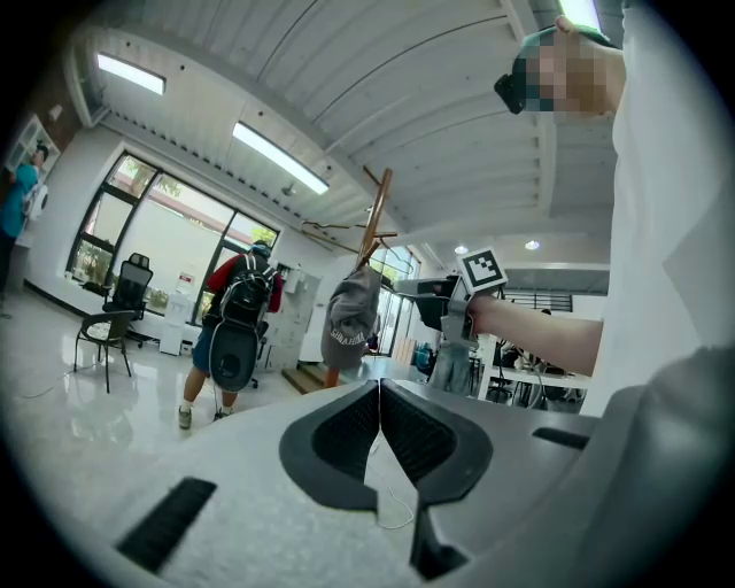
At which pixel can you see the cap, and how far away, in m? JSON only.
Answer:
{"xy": [348, 322], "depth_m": 0.482}

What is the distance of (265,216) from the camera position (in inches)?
117.51

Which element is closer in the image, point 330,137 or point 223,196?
point 330,137

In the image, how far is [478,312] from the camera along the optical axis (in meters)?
0.270

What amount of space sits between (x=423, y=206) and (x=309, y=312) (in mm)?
2689

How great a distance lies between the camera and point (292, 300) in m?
2.932

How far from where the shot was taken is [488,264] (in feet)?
0.831

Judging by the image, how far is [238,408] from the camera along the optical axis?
1.369 metres

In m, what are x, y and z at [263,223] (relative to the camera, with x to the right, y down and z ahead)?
(-2.285, -1.512, 3.174)

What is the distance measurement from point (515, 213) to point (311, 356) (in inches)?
162.52

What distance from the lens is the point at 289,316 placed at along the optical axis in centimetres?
290.3

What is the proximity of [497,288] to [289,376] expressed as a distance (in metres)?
3.090

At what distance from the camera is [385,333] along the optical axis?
6.027m

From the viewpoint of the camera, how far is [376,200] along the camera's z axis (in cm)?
56.8

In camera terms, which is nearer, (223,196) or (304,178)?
(304,178)

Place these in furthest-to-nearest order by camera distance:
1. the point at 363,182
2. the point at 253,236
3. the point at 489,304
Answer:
the point at 253,236
the point at 363,182
the point at 489,304

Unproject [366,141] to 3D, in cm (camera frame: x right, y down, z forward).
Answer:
(-5.3, -165.5, 151.8)

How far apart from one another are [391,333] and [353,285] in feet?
19.647
